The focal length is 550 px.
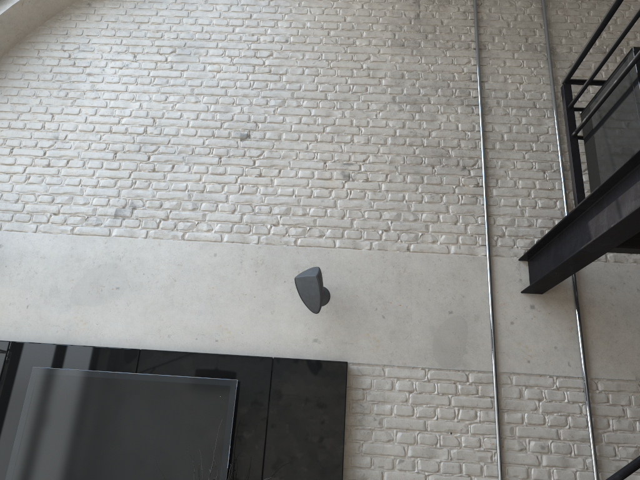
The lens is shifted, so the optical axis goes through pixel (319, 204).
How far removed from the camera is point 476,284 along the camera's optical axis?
12.5ft

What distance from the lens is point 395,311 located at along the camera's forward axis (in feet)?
12.3

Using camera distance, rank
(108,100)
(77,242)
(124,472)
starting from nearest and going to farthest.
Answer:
(124,472) → (77,242) → (108,100)

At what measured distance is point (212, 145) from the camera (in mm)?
4276

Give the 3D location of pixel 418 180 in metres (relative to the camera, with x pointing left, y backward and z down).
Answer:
(-0.73, -4.12, -0.18)

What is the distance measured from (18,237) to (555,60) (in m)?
4.37

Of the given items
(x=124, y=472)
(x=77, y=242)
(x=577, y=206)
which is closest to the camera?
(x=577, y=206)

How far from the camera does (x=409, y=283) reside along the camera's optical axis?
12.6 ft

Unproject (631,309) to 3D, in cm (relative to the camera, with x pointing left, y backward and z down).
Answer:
(-210, -372, 71)

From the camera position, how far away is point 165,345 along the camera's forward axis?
3710mm

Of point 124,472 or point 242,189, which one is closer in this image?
point 124,472

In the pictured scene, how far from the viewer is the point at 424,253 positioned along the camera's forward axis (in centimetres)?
391

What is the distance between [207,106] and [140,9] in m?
1.19

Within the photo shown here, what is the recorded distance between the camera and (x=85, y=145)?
4.30 m

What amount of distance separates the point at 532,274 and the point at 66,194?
11.2 feet

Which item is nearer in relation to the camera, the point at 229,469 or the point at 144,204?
the point at 229,469

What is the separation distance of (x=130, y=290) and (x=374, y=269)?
1.71 m

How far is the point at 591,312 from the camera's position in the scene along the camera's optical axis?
3.72 metres

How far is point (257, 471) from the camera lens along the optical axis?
3.33 metres

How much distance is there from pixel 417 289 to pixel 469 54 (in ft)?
6.66

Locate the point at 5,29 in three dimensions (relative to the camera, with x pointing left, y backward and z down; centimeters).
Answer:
(257, -452, -143)

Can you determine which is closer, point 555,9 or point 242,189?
point 242,189

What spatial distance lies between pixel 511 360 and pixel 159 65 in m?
3.50
